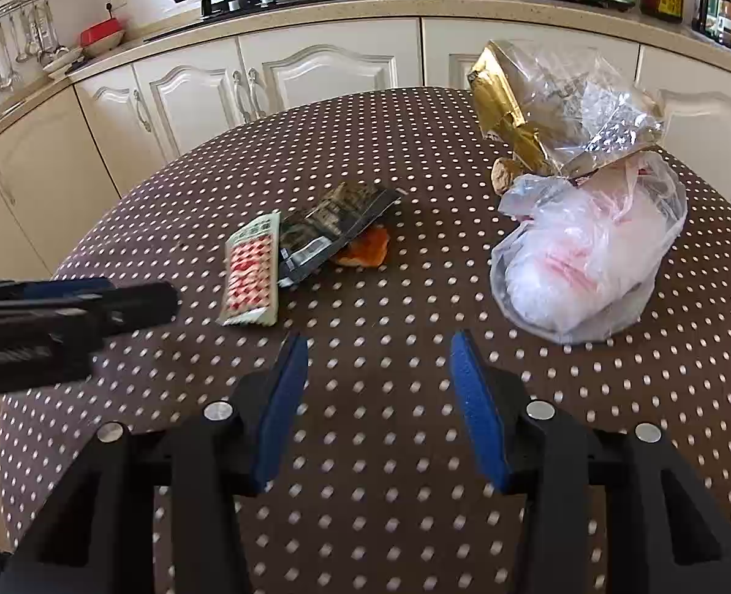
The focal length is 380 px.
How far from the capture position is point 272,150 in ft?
1.010

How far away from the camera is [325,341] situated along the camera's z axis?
0.577ft

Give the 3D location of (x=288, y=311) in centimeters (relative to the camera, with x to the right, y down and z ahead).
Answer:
(-3.9, 0.8, 18.9)

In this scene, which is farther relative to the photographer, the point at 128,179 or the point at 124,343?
the point at 128,179

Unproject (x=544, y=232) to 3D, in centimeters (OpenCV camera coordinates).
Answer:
(8.3, -2.8, 15.9)

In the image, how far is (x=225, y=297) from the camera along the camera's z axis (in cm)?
19.5

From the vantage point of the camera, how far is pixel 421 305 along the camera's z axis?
18.3 centimetres

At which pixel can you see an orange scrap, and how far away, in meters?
[366, 252], 0.203 meters

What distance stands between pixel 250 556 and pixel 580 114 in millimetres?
244

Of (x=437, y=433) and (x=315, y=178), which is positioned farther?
(x=315, y=178)

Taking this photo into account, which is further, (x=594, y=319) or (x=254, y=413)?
(x=594, y=319)

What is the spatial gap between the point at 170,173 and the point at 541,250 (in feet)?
1.058

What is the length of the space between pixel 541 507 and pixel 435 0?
0.693m

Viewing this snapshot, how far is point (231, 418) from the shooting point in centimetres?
7.8

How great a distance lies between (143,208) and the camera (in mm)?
277

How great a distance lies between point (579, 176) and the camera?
6.19 inches

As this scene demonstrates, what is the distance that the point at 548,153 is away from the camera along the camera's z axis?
0.545ft

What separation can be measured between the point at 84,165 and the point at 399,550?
59.50 inches
